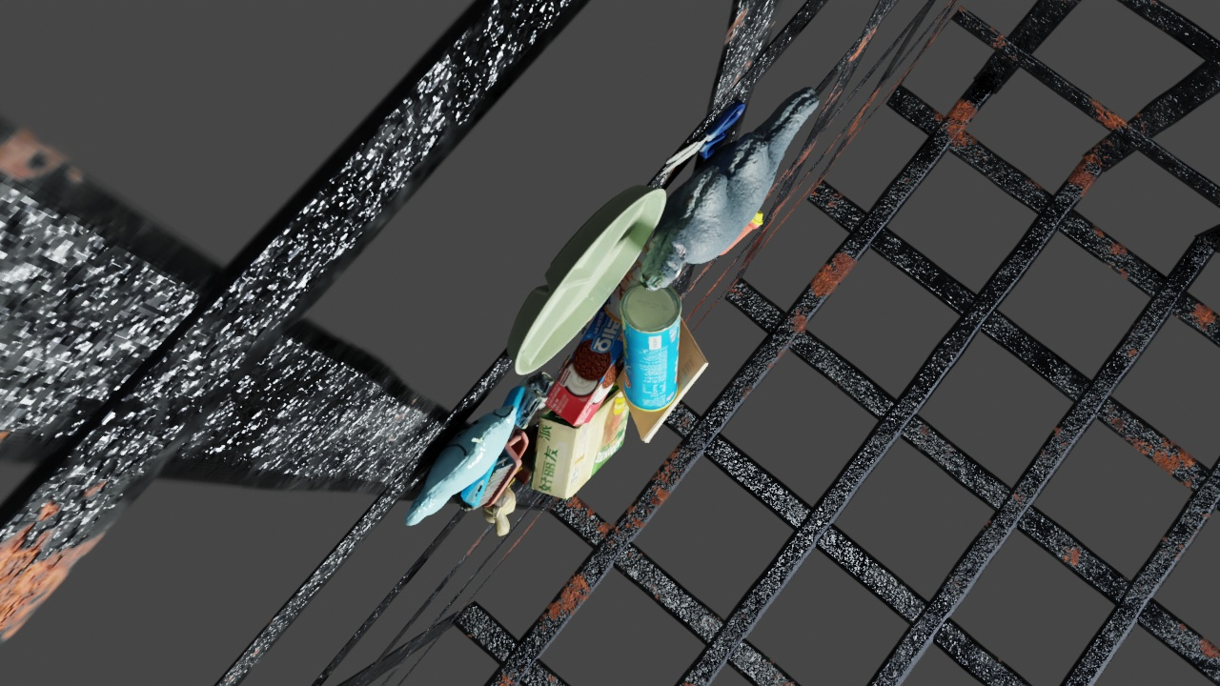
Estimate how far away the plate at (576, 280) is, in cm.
86.4
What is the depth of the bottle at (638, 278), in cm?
105.6
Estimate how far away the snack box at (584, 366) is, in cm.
113.4
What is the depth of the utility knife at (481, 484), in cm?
98.7
